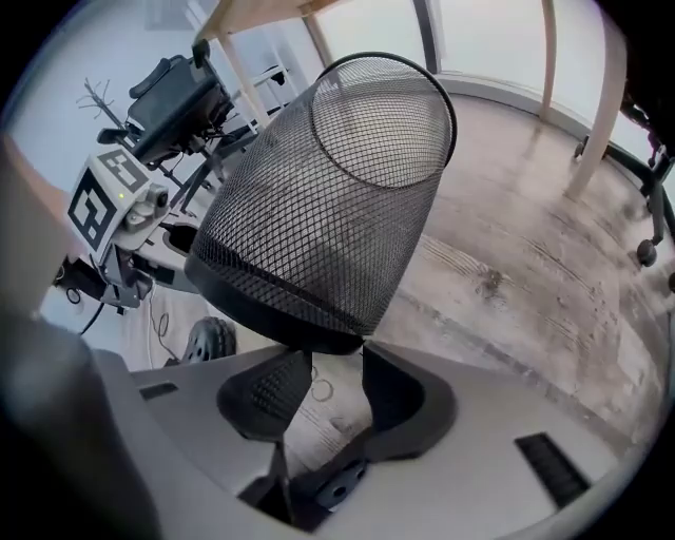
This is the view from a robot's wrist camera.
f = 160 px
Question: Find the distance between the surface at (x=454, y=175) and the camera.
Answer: approx. 267 mm

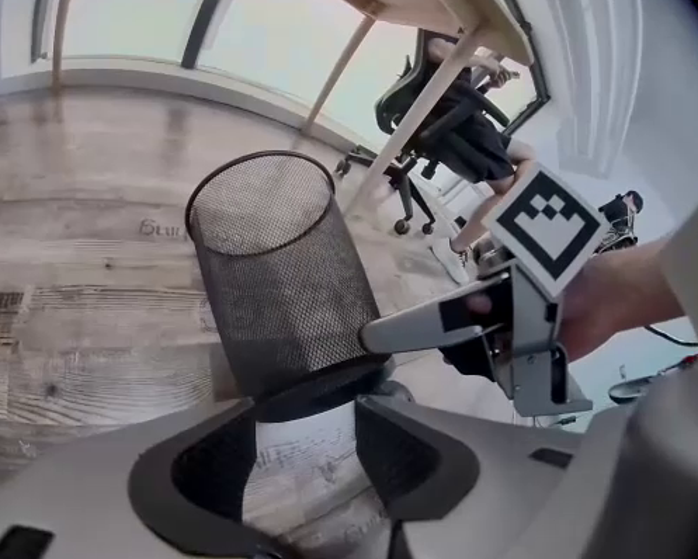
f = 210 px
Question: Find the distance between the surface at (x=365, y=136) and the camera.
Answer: approx. 1536 mm

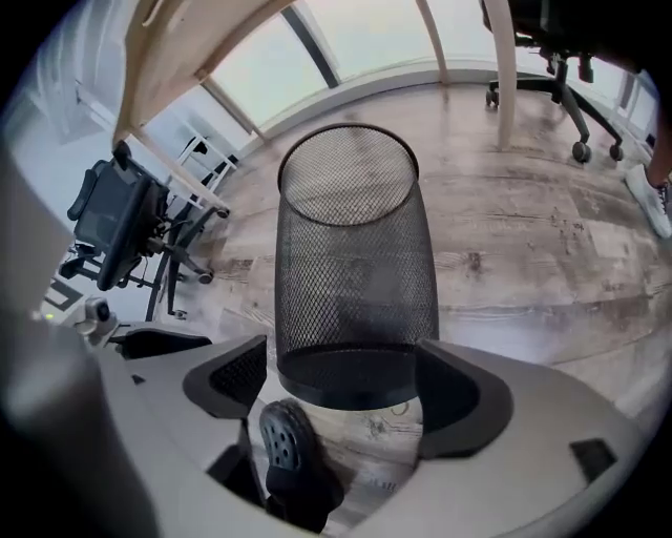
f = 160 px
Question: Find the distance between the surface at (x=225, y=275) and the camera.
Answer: approx. 564 mm

